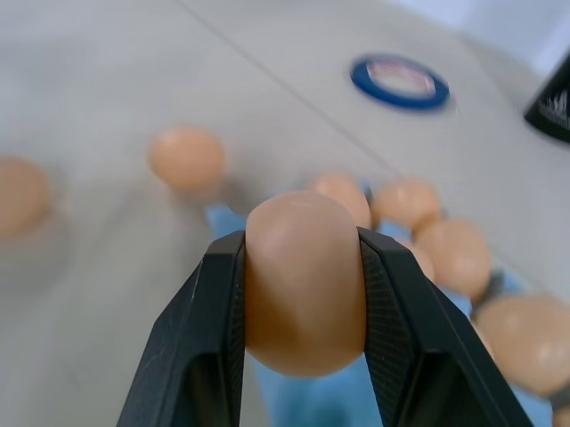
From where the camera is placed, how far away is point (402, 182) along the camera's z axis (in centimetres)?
21.1

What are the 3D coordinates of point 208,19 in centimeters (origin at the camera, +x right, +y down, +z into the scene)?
(-9.6, -25.9, 47.1)

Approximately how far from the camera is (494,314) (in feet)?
0.52

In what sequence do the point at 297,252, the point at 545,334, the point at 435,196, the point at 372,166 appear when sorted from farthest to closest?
the point at 372,166 > the point at 435,196 > the point at 545,334 > the point at 297,252

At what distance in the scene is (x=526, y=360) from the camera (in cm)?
14.8

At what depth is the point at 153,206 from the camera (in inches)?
8.97

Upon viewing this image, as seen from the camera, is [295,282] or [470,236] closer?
[295,282]

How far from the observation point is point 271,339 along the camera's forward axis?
0.08 meters

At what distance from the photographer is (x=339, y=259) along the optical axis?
82 mm

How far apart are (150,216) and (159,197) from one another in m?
0.02

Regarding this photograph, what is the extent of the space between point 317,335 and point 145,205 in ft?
0.59

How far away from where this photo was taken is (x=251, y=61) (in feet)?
1.30

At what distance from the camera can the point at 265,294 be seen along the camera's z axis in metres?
0.08

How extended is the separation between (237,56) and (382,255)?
380 mm

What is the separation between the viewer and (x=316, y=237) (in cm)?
8.3

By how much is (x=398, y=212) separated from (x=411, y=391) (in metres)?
0.15

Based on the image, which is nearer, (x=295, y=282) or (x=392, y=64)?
(x=295, y=282)

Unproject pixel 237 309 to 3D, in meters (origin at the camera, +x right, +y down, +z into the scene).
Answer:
(-0.008, 0.019, 0.068)

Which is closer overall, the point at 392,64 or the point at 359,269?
the point at 359,269

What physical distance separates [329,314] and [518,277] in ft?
0.69

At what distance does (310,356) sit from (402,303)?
28 mm

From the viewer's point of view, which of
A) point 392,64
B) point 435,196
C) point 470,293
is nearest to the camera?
point 470,293

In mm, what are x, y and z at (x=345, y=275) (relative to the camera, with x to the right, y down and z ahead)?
(15, 15, 82)
